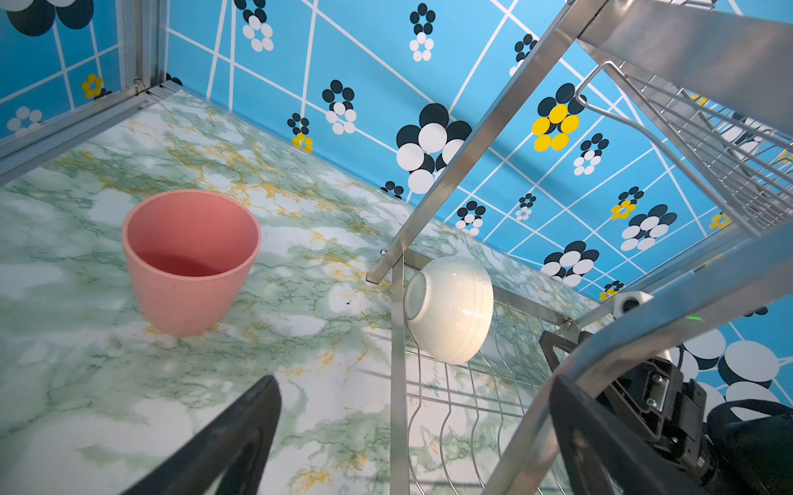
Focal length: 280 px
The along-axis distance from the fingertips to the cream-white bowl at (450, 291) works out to 188 millimetres.
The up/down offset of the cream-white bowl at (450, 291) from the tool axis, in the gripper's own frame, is 107 millimetres down.
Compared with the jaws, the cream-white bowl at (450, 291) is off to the right.
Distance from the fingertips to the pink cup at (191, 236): 242 millimetres.
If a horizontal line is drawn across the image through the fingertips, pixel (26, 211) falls above it.
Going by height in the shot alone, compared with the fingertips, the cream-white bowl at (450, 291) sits higher.
